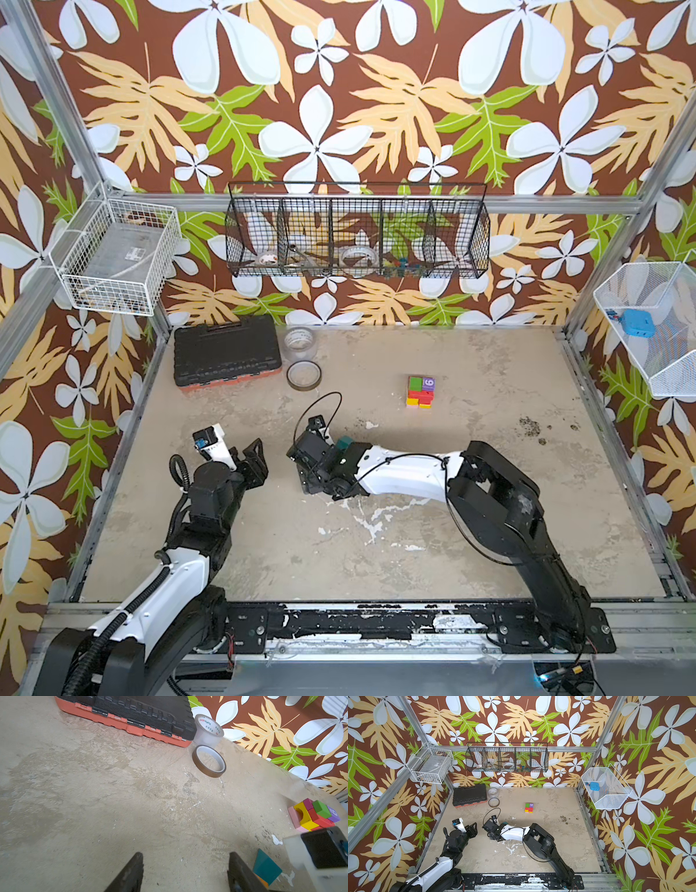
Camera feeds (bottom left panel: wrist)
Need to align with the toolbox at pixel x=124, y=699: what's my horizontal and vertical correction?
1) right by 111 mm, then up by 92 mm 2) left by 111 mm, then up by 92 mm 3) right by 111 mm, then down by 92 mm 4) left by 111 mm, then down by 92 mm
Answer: 2
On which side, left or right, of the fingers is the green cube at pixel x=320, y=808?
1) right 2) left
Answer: 1
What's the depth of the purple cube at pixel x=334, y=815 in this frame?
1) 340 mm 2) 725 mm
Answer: 1
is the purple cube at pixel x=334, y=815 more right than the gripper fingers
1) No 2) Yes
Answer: 2
